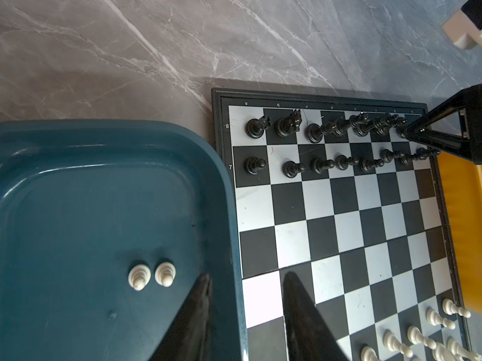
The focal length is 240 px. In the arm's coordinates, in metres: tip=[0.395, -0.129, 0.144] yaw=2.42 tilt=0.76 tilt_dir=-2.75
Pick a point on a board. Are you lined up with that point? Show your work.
Board: pixel (353, 228)
Spot straight below the gripper: (188, 242)
Error right in the picture ≈ 0.172 m
Error up in the picture ≈ 0.005 m
Picture right, in the arm's axes = (cos(yaw), sin(yaw)) = (cos(2.42), sin(2.42)) = (-0.751, 0.661)
Picture up, in the arm's axes = (-sin(yaw), cos(yaw)) = (-0.661, -0.751)
Move = error right * picture right + error up * picture up = 0.172 * (-0.751, 0.661) + 0.005 * (-0.661, -0.751) = (-0.132, 0.110) m
Target = tip + move = (0.395, -0.129) + (-0.132, 0.110) = (0.263, -0.019) m
Length of the move = sqrt((-0.132)^2 + 0.110^2) = 0.172 m
Lined up (within 0.02 m)? 0.172 >= 0.02, so no
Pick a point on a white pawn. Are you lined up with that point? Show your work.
White pawn: pixel (434, 318)
Spot straight below the gripper: (188, 242)
Error right in the picture ≈ 0.281 m
Error up in the picture ≈ -0.092 m
Picture right, in the arm's axes = (cos(yaw), sin(yaw)) = (cos(2.42), sin(2.42)) = (-0.751, 0.661)
Picture up, in the arm's axes = (-sin(yaw), cos(yaw)) = (-0.661, -0.751)
Move = error right * picture right + error up * picture up = 0.281 * (-0.751, 0.661) + (-0.092) * (-0.661, -0.751) = (-0.150, 0.255) m
Target = tip + move = (0.395, -0.129) + (-0.150, 0.255) = (0.245, 0.126) m
Length of the move = sqrt((-0.150)^2 + 0.255^2) = 0.296 m
Lined up (within 0.02 m)? 0.296 >= 0.02, so no
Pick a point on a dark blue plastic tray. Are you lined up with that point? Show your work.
Dark blue plastic tray: pixel (45, 203)
Spot straight below the gripper: (188, 242)
Error right in the picture ≈ -0.104 m
Error up in the picture ≈ 0.031 m
Picture right, in the arm's axes = (cos(yaw), sin(yaw)) = (cos(2.42), sin(2.42)) = (-0.751, 0.661)
Picture up, in the arm's axes = (-sin(yaw), cos(yaw)) = (-0.661, -0.751)
Move = error right * picture right + error up * picture up = -0.104 * (-0.751, 0.661) + 0.031 * (-0.661, -0.751) = (0.058, -0.092) m
Target = tip + move = (0.395, -0.129) + (0.058, -0.092) = (0.453, -0.221) m
Length of the move = sqrt(0.058^2 + (-0.092)^2) = 0.109 m
Lined up (within 0.02 m)? 0.109 >= 0.02, so no
